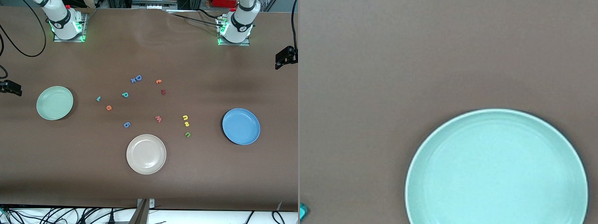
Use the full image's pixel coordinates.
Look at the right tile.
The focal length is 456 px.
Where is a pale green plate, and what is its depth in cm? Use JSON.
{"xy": [496, 193], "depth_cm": 51.5}
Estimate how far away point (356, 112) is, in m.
0.50
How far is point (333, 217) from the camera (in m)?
0.52
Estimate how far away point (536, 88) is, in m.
0.49
